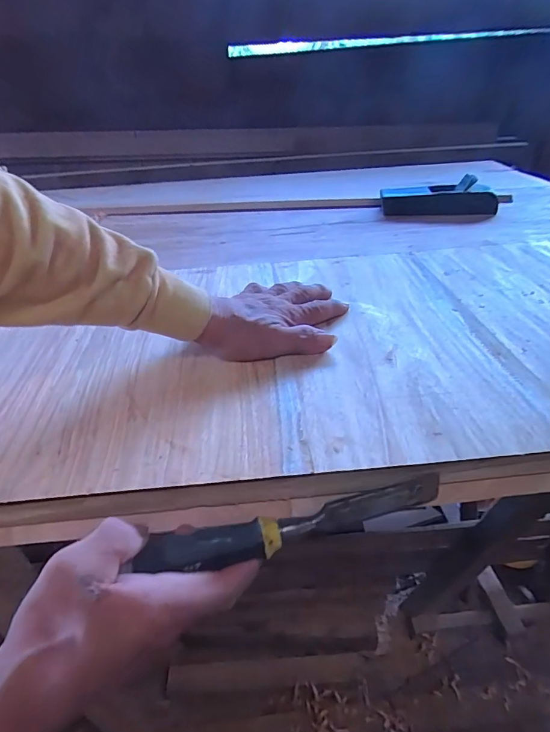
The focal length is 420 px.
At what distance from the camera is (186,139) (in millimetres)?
1354

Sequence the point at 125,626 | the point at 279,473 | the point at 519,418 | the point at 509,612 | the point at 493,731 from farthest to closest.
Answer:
the point at 509,612 > the point at 493,731 > the point at 519,418 > the point at 279,473 > the point at 125,626

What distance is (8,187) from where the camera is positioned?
0.284m

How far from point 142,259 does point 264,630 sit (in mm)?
910

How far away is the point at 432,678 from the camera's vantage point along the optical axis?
884 mm

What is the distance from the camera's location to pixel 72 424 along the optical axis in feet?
1.152

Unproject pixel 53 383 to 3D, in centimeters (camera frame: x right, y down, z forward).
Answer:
(-21.2, 1.6, 39.8)

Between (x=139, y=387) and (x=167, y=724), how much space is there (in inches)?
33.57

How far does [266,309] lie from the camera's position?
42.6 centimetres

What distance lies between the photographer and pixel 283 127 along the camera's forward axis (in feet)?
4.536

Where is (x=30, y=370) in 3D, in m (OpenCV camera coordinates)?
(-0.246, 0.005, 0.419)

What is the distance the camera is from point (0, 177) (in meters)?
0.285

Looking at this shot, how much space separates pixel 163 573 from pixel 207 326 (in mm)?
213

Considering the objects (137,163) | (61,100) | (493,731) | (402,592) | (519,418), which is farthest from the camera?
(61,100)

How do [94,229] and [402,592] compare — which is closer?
[94,229]

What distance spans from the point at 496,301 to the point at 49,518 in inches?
19.83

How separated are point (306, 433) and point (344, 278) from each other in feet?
0.972

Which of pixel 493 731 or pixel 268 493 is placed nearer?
pixel 268 493

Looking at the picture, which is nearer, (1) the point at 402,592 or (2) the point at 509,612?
(2) the point at 509,612

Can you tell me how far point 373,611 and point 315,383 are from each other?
771 mm

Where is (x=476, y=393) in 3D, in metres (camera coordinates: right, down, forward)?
(0.174, 0.024, 0.358)

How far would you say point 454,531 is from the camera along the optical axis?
2.785ft

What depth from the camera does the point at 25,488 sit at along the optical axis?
11.55 inches
